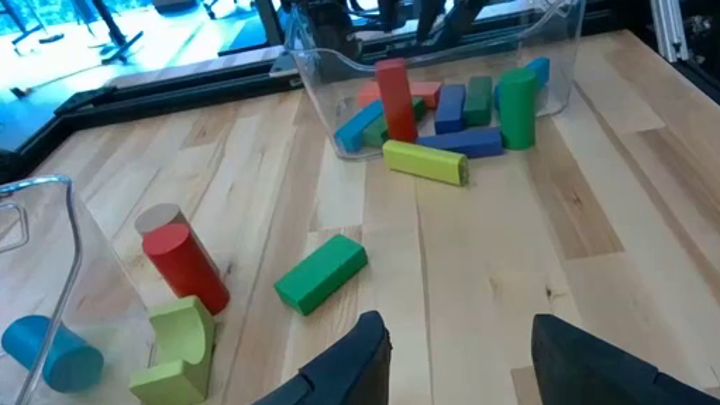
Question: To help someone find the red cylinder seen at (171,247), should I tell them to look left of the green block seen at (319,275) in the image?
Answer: Yes.

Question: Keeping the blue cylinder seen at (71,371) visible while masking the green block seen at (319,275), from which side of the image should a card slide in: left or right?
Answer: Right.

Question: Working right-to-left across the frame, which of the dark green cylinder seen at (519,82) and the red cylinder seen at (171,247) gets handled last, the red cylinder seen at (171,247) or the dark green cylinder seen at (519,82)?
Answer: The red cylinder.

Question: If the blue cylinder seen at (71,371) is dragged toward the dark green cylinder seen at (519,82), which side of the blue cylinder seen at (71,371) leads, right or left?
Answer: Right.

